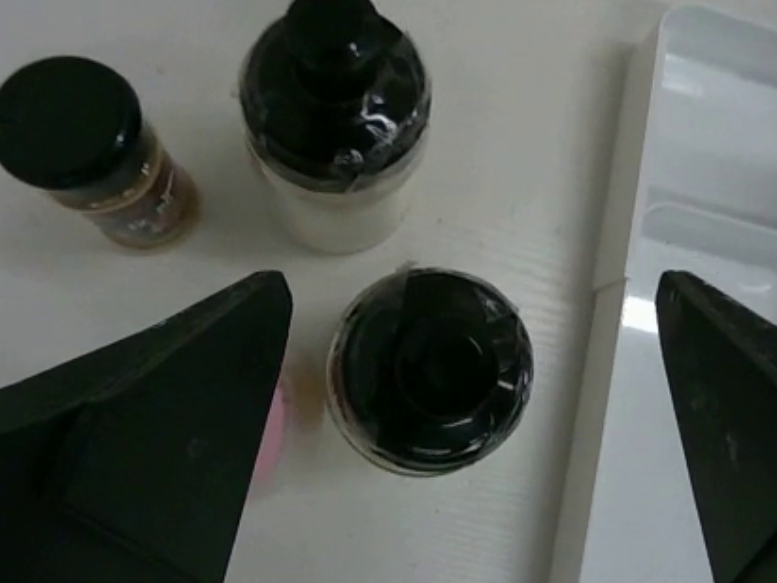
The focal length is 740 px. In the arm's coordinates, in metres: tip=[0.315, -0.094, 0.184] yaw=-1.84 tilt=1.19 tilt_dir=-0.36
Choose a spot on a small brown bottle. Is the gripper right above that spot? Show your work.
Small brown bottle: pixel (85, 144)
Where the gripper would land: (438, 319)
Offset right in the image: about -0.099 m
Offset up in the image: about 0.050 m
Image right, in the arm's axes = (cos(yaw), sin(yaw)) = (cos(-1.84), sin(-1.84)) = (-0.266, -0.964)
Image up, in the arm's axes = (-sin(yaw), cos(yaw)) = (0.964, -0.266)
Move = offset right * image right + offset up * image up = -0.099 * (-0.266, -0.964) + 0.050 * (0.964, -0.266) = (0.075, 0.082) m
Target = tip + move = (0.315, -0.094) + (0.075, 0.082) = (0.390, -0.012) m
Distance to move = sqrt(0.075^2 + 0.082^2) = 0.111 m
Lined up (within 0.02 m)? 0.111 >= 0.02, so no
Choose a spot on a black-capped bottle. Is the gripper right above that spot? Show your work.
Black-capped bottle: pixel (429, 368)
Where the gripper would land: (438, 319)
Offset right in the image: about -0.003 m
Offset up in the image: about -0.012 m
Image right, in the arm's axes = (cos(yaw), sin(yaw)) = (cos(-1.84), sin(-1.84)) = (-0.266, -0.964)
Image up, in the arm's axes = (-sin(yaw), cos(yaw)) = (0.964, -0.266)
Move = offset right * image right + offset up * image up = -0.003 * (-0.266, -0.964) + (-0.012) * (0.964, -0.266) = (-0.011, 0.006) m
Target = tip + move = (0.315, -0.094) + (-0.011, 0.006) = (0.304, -0.088) m
Distance to move = sqrt((-0.011)^2 + 0.006^2) = 0.013 m
Lined up (within 0.02 m)? 0.013 < 0.02, so yes
